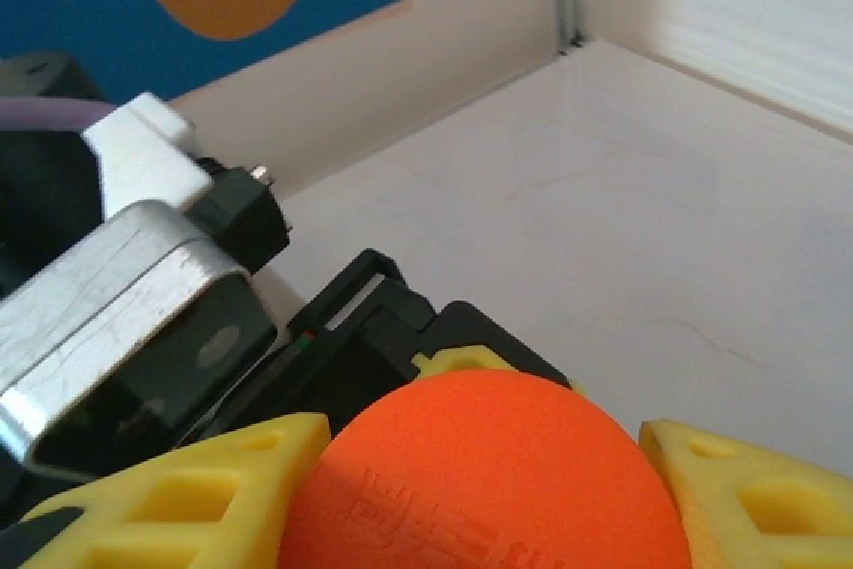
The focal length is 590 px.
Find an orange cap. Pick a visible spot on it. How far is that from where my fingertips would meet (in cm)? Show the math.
Where the fingertips would meet: at (486, 446), depth ≈ 9.4 cm
Orange cap: at (479, 482), depth ≈ 6.9 cm
Ahead = object depth − fingertip depth = 6.9 − 9.4 = -2.5 cm
Right of the fingertips ≈ -0.1 cm
Down from the fingertips ≈ -0.5 cm
Straight-line distance = √(ahead² + right² + down²) = √((-2.5)² + (-0.1)² + (-0.5)²) = 2.6 cm
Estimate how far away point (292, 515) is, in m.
0.070
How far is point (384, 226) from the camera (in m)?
0.618
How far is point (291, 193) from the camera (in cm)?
69.6
